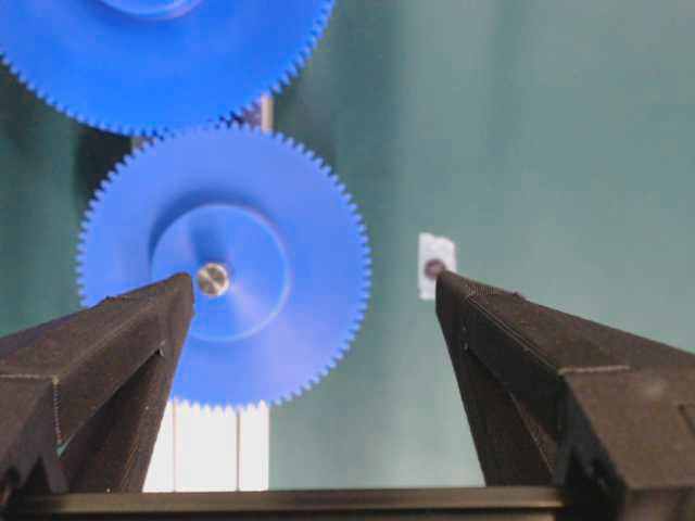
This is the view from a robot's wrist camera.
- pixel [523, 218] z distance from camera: 325 millimeters
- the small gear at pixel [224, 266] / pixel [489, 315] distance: 145 millimeters
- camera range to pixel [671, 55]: 320 millimeters
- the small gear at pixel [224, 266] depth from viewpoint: 252 millimeters
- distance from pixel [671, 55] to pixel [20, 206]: 310 millimeters
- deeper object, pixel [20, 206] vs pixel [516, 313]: Pixel [20, 206]
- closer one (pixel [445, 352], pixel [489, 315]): Pixel [489, 315]
